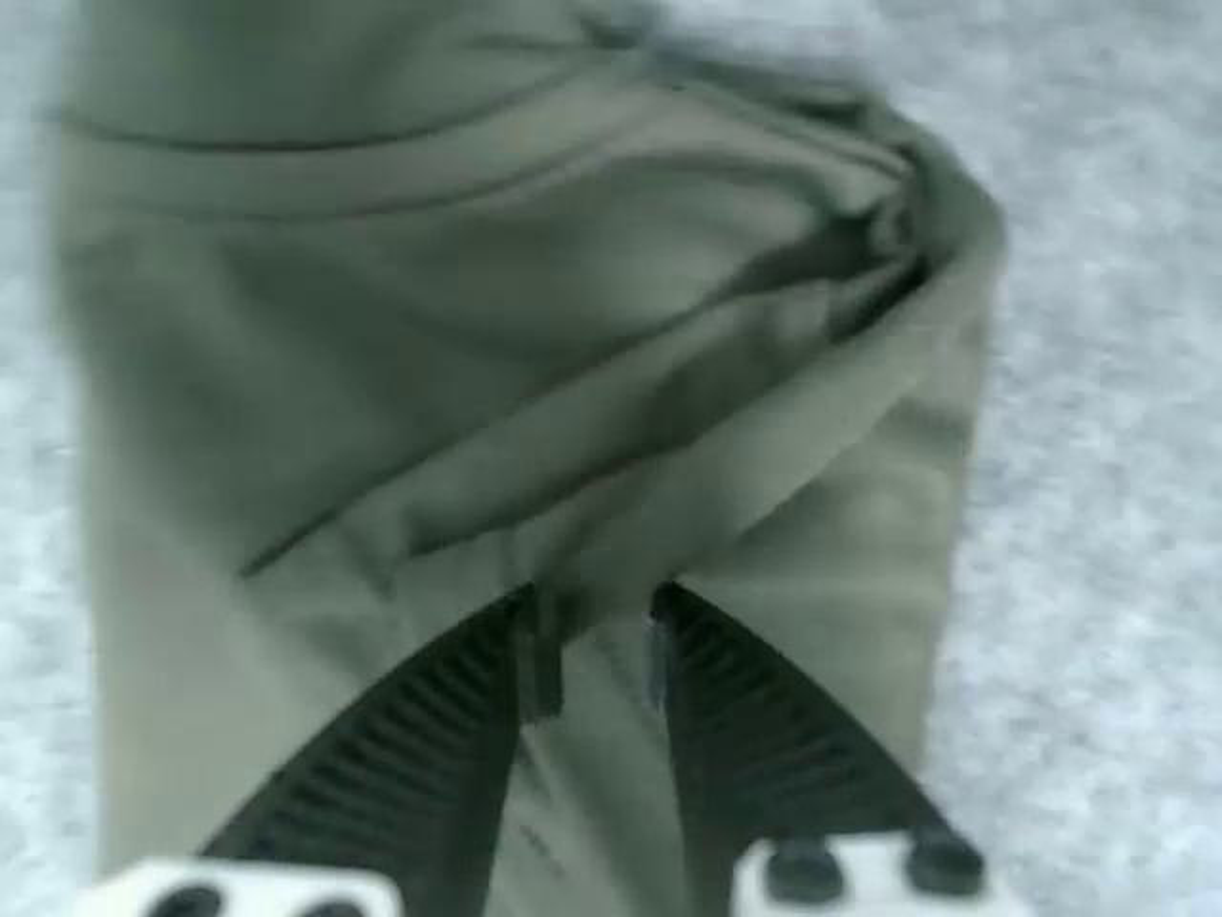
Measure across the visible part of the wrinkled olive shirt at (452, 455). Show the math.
True span ~ 13.5 cm
Opposite edges: (82, 448), (964, 465)
Span in pixels = sqrt((964 - 82)**2 + (465 - 448)**2) = 882 px
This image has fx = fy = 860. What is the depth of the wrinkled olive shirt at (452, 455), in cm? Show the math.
Depth = focal length * true span / span in pixels = 860 * 13.5 / 882 = 13.2 cm
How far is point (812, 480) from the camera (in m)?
0.128
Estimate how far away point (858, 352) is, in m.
0.119
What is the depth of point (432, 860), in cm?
8.2
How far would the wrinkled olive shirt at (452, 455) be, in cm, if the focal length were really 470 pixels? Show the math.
Depth = focal length * true span / span in pixels = 470 * 13.5 / 882 = 7.2 cm
